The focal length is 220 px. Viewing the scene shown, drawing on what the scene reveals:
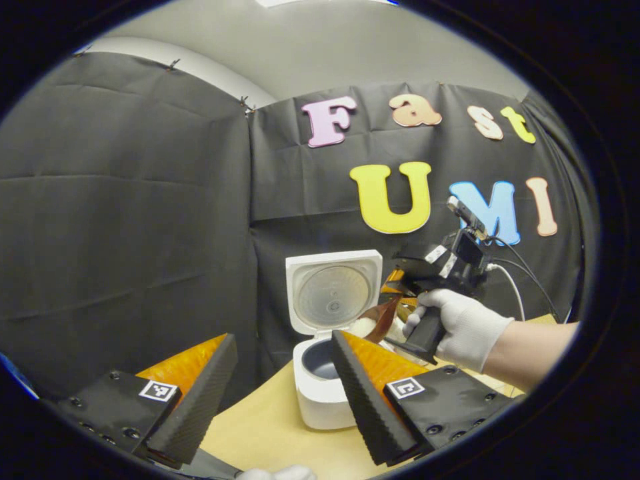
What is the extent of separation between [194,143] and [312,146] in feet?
2.02

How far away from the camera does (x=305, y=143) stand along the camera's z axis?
3.521 feet

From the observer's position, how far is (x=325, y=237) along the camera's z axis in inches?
39.94

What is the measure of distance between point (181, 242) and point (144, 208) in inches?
8.71

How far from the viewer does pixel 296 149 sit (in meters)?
1.09

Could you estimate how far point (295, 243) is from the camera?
105.7cm

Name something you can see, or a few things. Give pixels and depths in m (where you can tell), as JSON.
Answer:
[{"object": "brown wooden spoon", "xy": [381, 319]}, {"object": "white rice cooker", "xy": [320, 400], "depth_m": 0.320}]

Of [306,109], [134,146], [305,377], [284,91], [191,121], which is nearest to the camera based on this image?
[305,377]

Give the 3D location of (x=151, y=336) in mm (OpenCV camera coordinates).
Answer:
(-587, 406, 515)

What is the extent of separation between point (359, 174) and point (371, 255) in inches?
21.77

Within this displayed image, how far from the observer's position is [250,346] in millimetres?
1002

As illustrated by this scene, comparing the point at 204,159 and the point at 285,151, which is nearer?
the point at 204,159

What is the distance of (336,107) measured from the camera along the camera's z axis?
104.1 centimetres

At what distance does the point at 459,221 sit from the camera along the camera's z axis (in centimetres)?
81.5

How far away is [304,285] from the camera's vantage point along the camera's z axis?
0.57 m

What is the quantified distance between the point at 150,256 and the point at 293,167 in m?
0.86

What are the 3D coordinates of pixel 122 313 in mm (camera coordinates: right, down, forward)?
(-631, 282, 431)

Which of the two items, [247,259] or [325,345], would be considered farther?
[247,259]
